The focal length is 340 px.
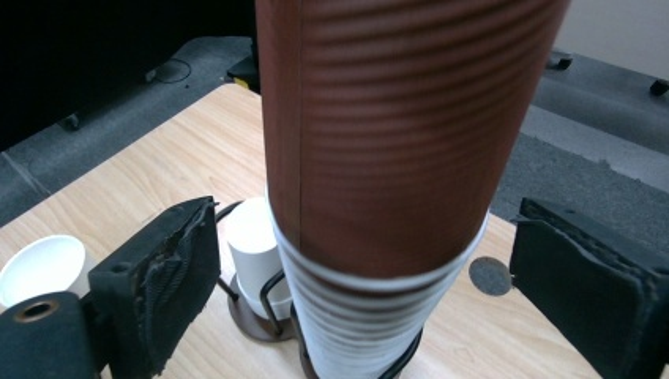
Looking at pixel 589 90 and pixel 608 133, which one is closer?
pixel 608 133

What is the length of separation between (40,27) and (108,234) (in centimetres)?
109.5

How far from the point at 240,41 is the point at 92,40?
74.4cm

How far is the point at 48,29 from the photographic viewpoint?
1.12 meters

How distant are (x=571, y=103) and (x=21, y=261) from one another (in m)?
1.78

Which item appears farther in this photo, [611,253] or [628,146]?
[628,146]

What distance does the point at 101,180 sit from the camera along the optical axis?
1.659 ft

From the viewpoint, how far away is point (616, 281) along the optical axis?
0.06 meters

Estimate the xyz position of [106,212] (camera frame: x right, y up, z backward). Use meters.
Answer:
(-0.314, -0.031, -0.471)

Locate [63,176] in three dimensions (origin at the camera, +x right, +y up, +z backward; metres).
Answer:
(-1.018, 0.054, -1.284)

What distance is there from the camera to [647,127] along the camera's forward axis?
1.34 metres

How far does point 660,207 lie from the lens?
1110mm

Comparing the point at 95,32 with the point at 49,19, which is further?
the point at 95,32

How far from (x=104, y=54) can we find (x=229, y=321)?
4.555ft

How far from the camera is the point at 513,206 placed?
1132 mm

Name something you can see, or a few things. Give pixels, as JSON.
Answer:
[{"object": "top brown cup", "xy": [403, 119]}]

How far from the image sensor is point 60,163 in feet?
4.34

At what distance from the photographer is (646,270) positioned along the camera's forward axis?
0.06m
